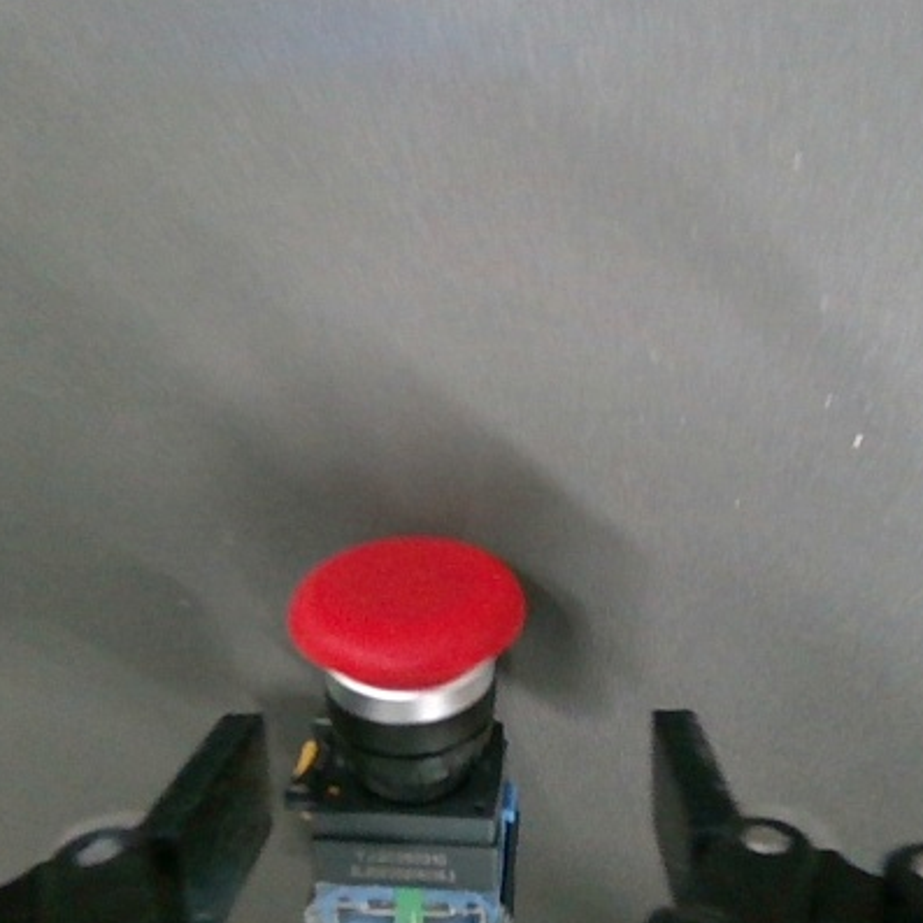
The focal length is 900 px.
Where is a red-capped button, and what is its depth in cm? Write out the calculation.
Pixel: (405, 612)
Endpoints: (289, 613), (524, 613)
Size in pixels = 524 - 289 = 235 px
Physical size ~ 3.8 cm
Depth = focal length * physical size / size in pixels = 900 * 3.8 / 235 = 14.6 cm
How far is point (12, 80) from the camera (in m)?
0.146
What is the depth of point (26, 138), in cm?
14.9
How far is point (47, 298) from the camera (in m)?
0.157
